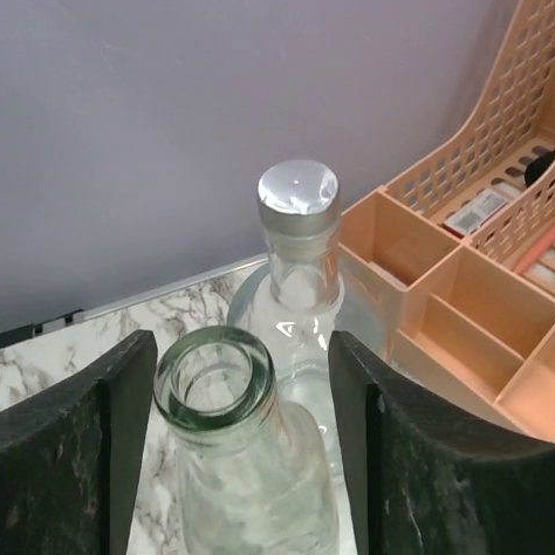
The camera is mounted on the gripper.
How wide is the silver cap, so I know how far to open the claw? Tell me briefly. Maybe 3.1 cm.
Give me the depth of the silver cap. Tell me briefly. Around 19.6 cm.
